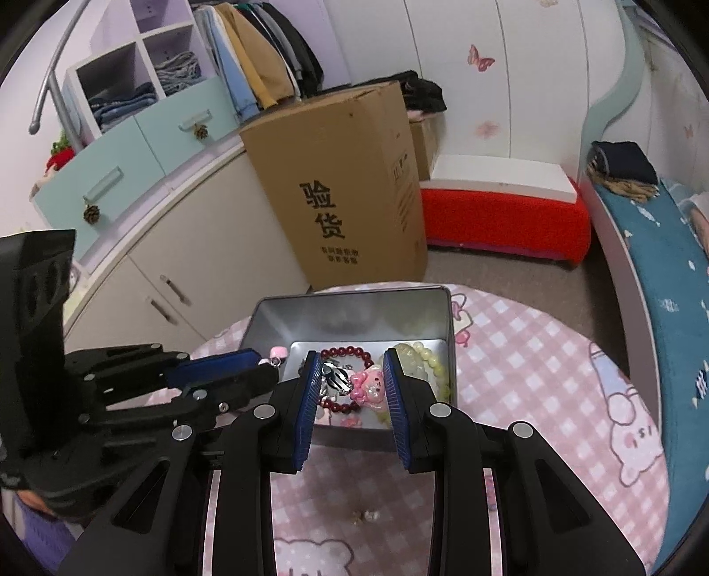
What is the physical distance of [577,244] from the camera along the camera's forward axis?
86.6 centimetres

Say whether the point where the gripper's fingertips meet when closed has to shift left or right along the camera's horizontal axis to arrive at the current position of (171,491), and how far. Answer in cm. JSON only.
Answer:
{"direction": "left", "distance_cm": 4.4}

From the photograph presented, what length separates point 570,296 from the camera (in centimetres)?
91.4

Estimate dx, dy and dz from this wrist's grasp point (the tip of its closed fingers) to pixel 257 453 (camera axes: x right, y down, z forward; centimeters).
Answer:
(-2.5, 0.5, -6.8)

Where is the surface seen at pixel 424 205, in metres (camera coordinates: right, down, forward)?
(0.319, -0.379, 1.092)

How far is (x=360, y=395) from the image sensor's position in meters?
0.199

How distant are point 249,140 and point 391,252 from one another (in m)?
0.592

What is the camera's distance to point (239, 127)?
83.2 cm

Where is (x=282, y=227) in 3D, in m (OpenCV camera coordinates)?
(-0.259, -0.258, 1.012)

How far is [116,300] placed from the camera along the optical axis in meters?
0.499

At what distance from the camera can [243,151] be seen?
2.562ft

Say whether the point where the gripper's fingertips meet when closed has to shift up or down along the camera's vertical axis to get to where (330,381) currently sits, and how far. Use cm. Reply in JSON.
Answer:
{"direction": "down", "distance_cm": 3.5}

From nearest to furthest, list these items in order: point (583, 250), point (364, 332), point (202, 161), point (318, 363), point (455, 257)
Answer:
1. point (318, 363)
2. point (364, 332)
3. point (202, 161)
4. point (583, 250)
5. point (455, 257)

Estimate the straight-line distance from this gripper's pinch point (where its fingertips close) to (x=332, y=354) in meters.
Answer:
0.108

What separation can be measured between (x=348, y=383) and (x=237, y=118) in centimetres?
101.9

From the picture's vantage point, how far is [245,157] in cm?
78.9

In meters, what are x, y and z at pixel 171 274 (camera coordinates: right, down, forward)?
(-0.493, -0.056, 0.645)

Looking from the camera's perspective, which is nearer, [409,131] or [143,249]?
[143,249]

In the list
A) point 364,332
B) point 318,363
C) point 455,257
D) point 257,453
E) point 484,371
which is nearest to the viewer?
point 257,453

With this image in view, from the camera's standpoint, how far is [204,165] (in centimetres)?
76.5

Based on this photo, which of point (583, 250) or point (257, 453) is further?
point (583, 250)

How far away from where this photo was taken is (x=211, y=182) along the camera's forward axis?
70.1 centimetres

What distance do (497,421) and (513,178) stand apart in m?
1.103

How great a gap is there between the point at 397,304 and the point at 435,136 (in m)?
1.241

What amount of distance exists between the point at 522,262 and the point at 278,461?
1.355 metres

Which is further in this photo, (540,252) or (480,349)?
(540,252)

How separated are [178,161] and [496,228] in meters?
1.222
